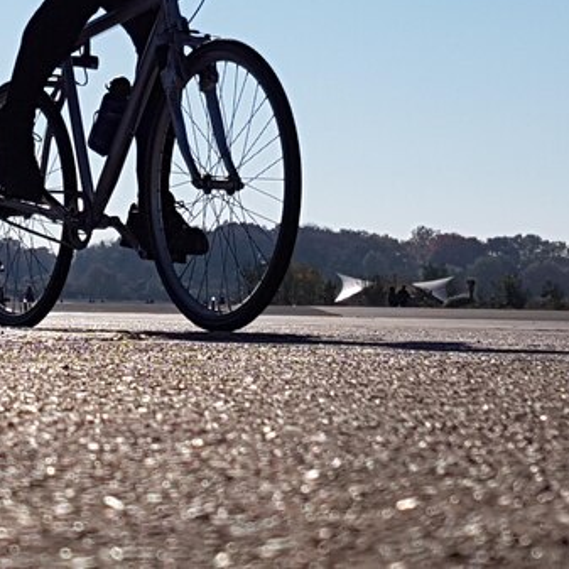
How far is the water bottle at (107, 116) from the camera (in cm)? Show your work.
Opposite edges: (124, 76), (94, 152)
Real size ≈ 28.6 cm
Size in the image = sqrt((124 - 94)^2 + (152 - 76)^2) = 82 px
Focal length ≈ 1800 px
Depth = focal length * real size / size in the image = 1800 * 28.6 / 82 = 627.8 cm
